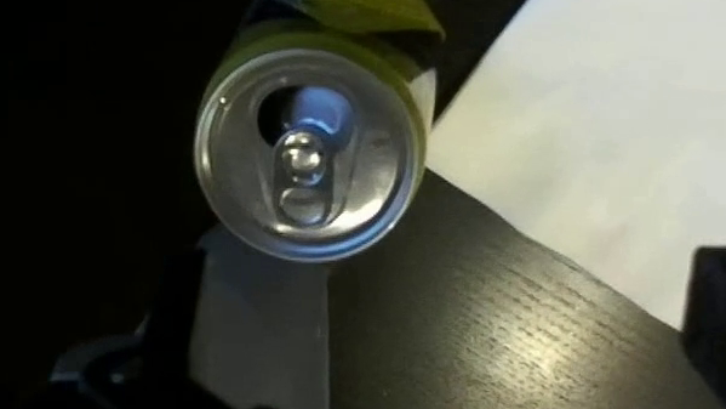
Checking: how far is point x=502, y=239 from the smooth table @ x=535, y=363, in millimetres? 62 millimeters
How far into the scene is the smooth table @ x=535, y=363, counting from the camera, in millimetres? 399 millimeters
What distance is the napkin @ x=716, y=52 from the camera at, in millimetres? 337 millimeters
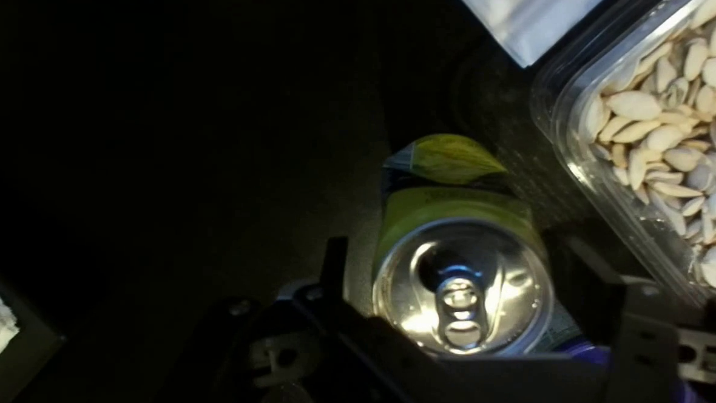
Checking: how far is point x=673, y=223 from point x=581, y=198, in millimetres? 58 millimeters
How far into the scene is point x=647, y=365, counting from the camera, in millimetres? 83 millimeters
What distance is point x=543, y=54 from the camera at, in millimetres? 236 millimeters
